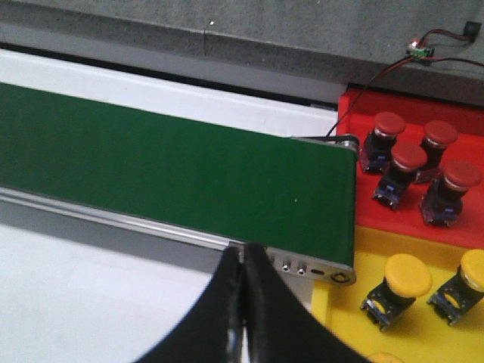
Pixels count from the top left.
required jaw opening for the red button near column 389, row 122:
0.035 meters
the yellow button near column 407, row 275 depth value:
0.306 meters
the yellow button near column 407, row 275 grip opening:
0.036 meters
point-to-point distance the yellow button near column 407, row 275–the red button near column 389, row 122:
0.202 meters
